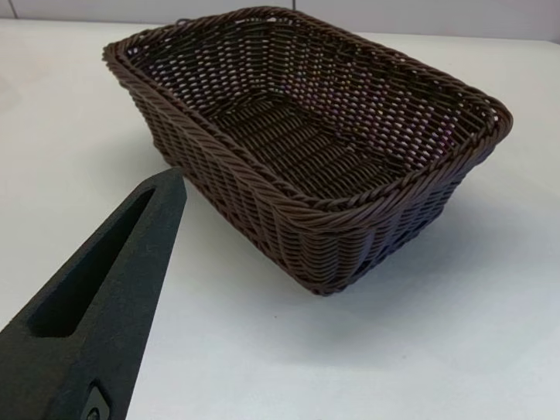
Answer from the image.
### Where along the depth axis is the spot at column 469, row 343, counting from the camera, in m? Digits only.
0.289

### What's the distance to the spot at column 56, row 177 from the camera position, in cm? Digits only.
44.4

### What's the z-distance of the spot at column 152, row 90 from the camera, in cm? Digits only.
34.7

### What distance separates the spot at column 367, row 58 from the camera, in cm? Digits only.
40.5

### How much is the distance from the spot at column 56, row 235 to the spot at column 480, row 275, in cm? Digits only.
30.6

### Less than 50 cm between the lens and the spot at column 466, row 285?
Yes

